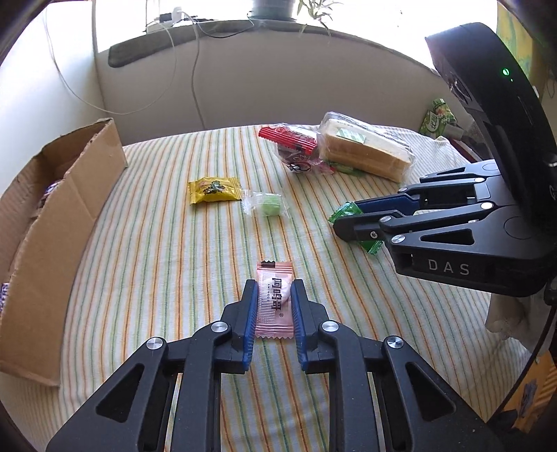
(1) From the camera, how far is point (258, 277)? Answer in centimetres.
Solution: 12.8 centimetres
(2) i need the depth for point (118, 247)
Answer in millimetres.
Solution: 138 millimetres
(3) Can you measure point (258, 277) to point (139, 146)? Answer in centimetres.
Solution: 24.6 centimetres
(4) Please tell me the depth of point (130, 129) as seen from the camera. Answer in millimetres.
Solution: 488 millimetres
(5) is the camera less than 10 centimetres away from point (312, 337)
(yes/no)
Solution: yes
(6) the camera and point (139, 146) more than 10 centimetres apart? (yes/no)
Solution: yes
